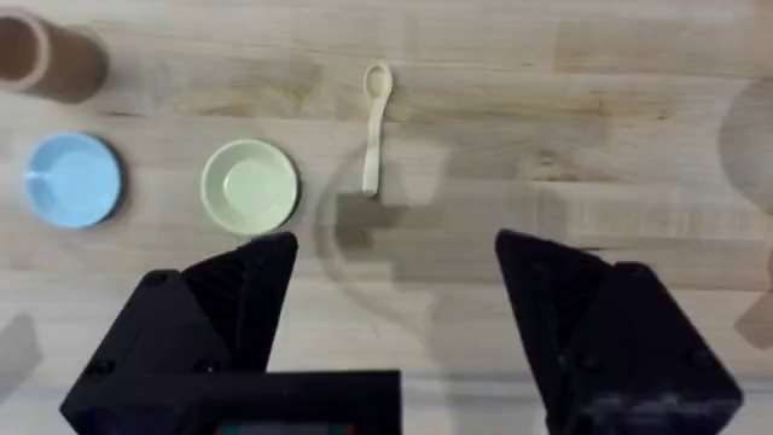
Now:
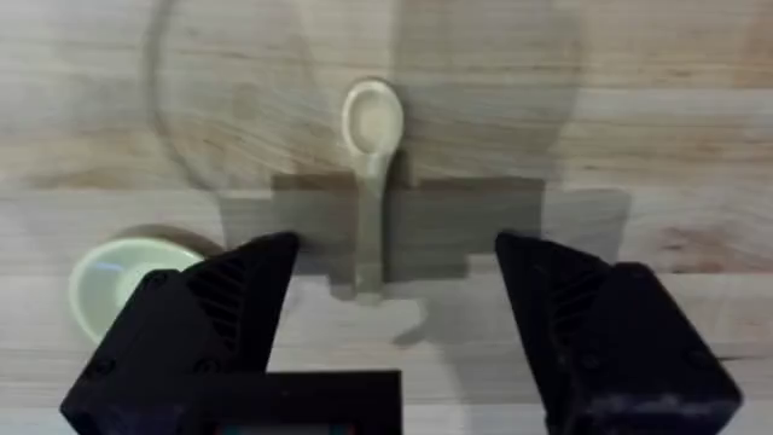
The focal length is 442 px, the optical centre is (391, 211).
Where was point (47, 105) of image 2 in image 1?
[221, 72]
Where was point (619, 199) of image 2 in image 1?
[508, 132]
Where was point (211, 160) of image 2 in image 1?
[295, 102]
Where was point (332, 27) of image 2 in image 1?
[361, 39]
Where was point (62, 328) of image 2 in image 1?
[187, 207]
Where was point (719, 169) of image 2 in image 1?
[559, 116]
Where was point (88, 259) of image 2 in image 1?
[220, 152]
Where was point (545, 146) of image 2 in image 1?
[465, 100]
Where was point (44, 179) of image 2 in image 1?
[207, 110]
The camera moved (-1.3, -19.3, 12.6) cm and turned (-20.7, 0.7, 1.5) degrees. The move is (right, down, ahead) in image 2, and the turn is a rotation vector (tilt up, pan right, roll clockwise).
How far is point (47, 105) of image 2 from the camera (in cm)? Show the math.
Match in image 1: (221, 72)
Lens distortion: small
Corrected for the turn = (221, 72) rotated by (20.7, -0.7, -1.5) degrees = (171, -132)
Parallax in y = -132 - 105 = -237 px
Pixels from centre = -132 - 211 = -343 px
Depth = (focal length * move down - pixels from centre * move ahead) / parallax = (442 * (-19.3) - (-343) * 12.6) / (-237) = (-8530.6 - (-4321.8)) / (-237) = -4208.8 / (-237) = 17.8 cm
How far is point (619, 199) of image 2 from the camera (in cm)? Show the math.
Match in image 1: (508, 132)
Lens distortion: small
Corrected for the turn = (508, 132) rotated by (20.7, -0.7, -1.5) degrees = (514, -56)
Parallax in y = -56 - 199 = -255 px
Pixels from centre = -56 - 211 = -267 px
Depth = (focal length * move down - pixels from centre * move ahead) / parallax = (442 * (-19.3) - (-267) * 12.6) / (-255) = (-8530.6 - (-3364.2)) / (-255) = -5166.4 / (-255) = 20.3 cm
